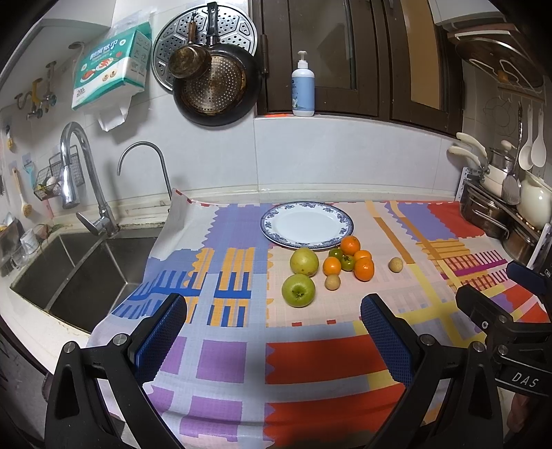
The real-world width of the green apple at pixel (297, 289) is close to 0.048 m.
As for the blue-rimmed white plate at pixel (313, 225) and the small yellow fruit at pixel (395, 264), the farther away is the blue-rimmed white plate.
